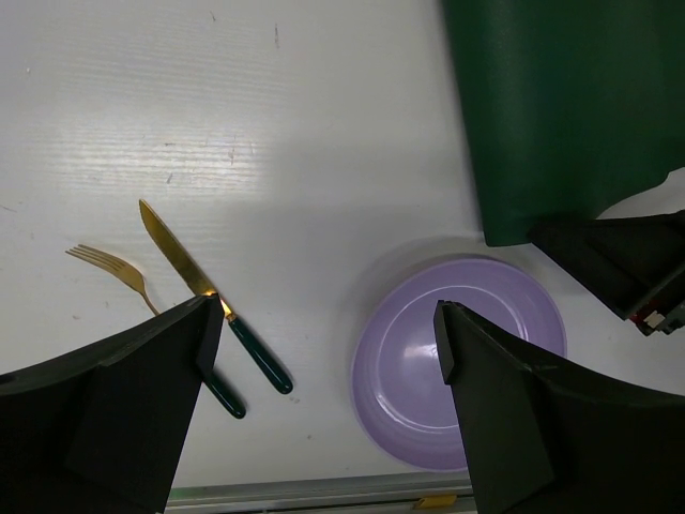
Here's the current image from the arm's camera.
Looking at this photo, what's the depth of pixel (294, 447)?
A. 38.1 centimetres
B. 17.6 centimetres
A. 38.1 centimetres
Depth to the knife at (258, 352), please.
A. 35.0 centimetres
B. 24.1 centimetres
A. 35.0 centimetres
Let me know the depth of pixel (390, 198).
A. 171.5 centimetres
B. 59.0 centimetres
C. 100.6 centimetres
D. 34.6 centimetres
D. 34.6 centimetres
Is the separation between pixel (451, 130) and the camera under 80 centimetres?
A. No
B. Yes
B. Yes
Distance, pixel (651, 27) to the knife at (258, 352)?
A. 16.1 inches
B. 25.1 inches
A. 16.1 inches
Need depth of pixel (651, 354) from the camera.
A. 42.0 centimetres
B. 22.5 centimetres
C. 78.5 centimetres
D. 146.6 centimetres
A. 42.0 centimetres
